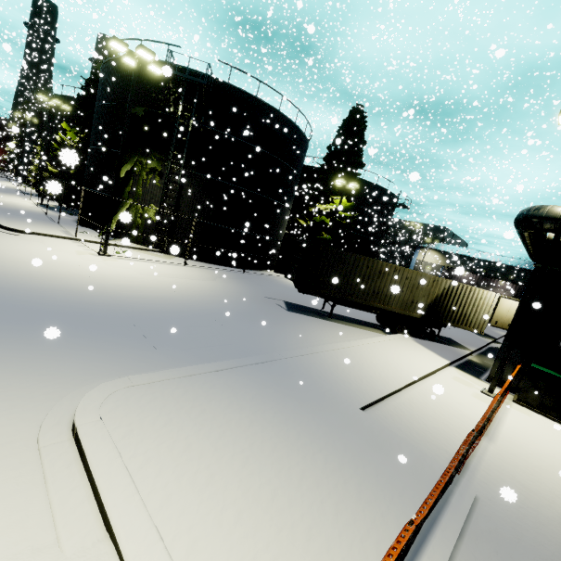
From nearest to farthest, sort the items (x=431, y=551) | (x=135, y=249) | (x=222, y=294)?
(x=431, y=551), (x=222, y=294), (x=135, y=249)

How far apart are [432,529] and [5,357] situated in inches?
314

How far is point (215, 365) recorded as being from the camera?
277 inches

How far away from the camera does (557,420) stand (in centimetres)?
1006

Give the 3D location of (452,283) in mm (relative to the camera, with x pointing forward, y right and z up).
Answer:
(10289, 5948, -118)

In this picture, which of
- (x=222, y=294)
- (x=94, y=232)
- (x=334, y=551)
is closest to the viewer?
(x=334, y=551)

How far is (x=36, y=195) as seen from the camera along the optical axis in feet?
125

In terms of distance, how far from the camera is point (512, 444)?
7.68 m

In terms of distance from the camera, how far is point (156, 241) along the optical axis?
20815 millimetres

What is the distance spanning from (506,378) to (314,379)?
936cm

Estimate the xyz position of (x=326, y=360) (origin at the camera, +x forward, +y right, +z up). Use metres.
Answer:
(9.47, 1.49, -2.57)

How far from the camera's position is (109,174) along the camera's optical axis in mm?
21262

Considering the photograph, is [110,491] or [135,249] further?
[135,249]

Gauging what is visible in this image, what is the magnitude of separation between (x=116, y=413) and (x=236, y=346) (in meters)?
4.72

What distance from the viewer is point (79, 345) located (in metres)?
6.84

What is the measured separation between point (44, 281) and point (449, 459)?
12.9 m

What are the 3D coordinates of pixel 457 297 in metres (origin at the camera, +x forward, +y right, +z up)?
(16.14, 9.58, -0.94)

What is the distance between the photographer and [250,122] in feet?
69.7

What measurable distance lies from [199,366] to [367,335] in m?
10.4

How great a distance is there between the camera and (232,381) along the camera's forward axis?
6609mm

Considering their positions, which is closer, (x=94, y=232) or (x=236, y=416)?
(x=236, y=416)

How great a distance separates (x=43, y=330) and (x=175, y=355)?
3129 mm

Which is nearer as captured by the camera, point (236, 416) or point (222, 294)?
point (236, 416)
